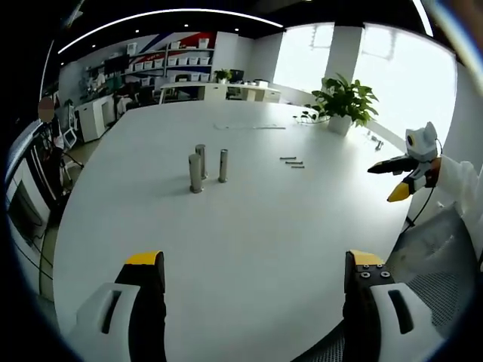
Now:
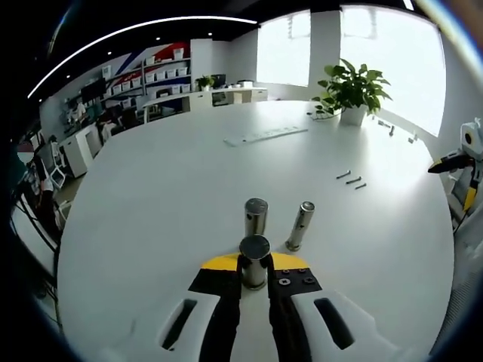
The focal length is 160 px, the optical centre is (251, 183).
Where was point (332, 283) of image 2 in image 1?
[235, 204]
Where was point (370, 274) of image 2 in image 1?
[267, 212]
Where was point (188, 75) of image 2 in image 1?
[209, 65]
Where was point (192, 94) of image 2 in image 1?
[208, 85]
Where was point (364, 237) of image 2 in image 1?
[276, 192]
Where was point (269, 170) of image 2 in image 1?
[232, 146]
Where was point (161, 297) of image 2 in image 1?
[143, 190]
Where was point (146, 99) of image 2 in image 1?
[164, 81]
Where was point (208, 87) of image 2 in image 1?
[225, 80]
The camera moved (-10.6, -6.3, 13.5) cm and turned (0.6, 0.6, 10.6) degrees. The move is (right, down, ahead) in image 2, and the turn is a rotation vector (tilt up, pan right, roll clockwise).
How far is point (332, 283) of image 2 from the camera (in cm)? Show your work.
Match in image 1: (235, 204)
Lens distortion: too large to triangulate
Depth by eye ≈ 12.6 cm
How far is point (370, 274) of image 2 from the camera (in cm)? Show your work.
Match in image 1: (267, 212)
Lens distortion: too large to triangulate
Depth by eye ≈ 12.5 cm
